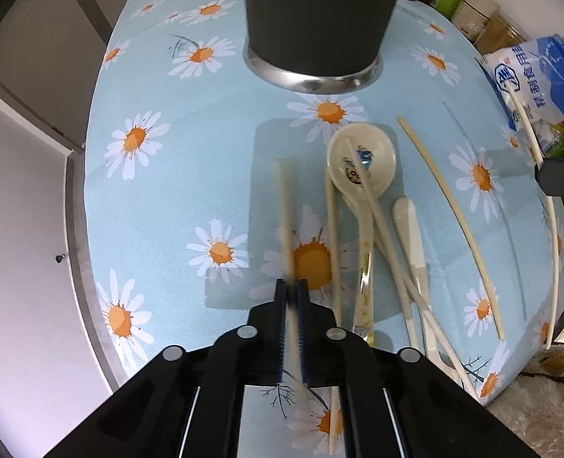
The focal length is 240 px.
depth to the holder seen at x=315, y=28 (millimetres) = 103
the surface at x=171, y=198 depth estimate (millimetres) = 141
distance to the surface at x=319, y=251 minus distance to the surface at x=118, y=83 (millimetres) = -33
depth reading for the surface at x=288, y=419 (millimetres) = 114
